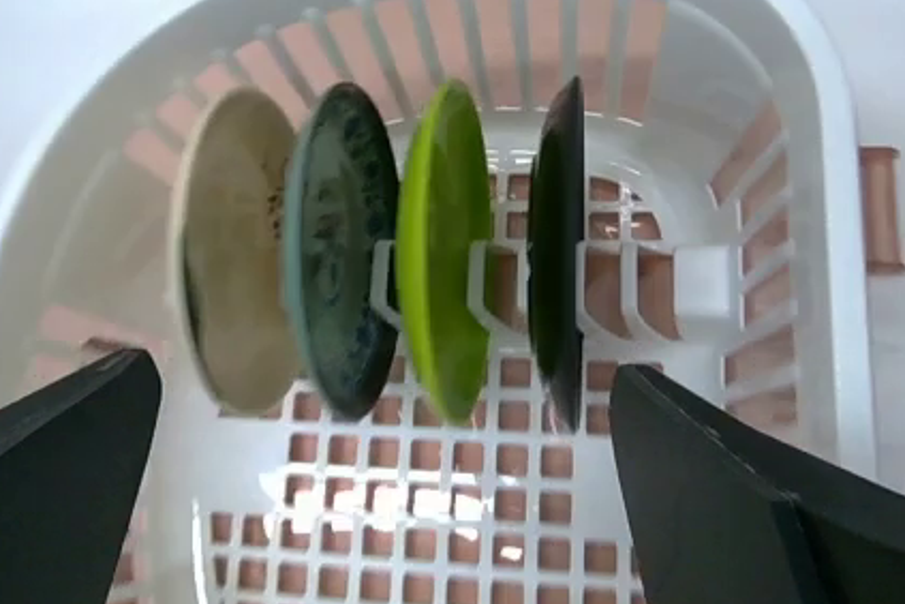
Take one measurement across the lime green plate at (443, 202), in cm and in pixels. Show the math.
True span ≈ 13.0 cm
Opposite edges: (443, 86), (443, 418)
Apparent span = 418 - 86 = 332 px
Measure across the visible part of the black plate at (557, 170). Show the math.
True span ≈ 11.9 cm
Opposite edges: (553, 403), (559, 92)
Apparent span = sqrt((559 - 553)^2 + (403 - 92)^2) = 311 px
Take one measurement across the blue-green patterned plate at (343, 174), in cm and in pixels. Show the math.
True span ≈ 13.9 cm
Opposite edges: (340, 84), (340, 416)
Apparent span = 416 - 84 = 332 px
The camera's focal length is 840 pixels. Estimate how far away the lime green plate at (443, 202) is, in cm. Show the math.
Depth = focal length * true span / apparent span = 840 * 13.0 / 332 = 32.9 cm
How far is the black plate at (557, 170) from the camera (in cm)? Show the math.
Depth = focal length * true span / apparent span = 840 * 11.9 / 311 = 32.1 cm
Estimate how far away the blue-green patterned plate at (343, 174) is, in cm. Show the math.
Depth = focal length * true span / apparent span = 840 * 13.9 / 332 = 35.2 cm
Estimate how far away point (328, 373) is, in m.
0.341
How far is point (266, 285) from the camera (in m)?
0.393
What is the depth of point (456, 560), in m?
0.413
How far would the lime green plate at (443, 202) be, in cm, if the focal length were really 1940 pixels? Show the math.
Depth = focal length * true span / apparent span = 1940 * 13.0 / 332 = 76.0 cm
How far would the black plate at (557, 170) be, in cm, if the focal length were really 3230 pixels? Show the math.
Depth = focal length * true span / apparent span = 3230 * 11.9 / 311 = 123.6 cm
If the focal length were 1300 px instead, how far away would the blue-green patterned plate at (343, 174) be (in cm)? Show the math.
Depth = focal length * true span / apparent span = 1300 * 13.9 / 332 = 54.4 cm
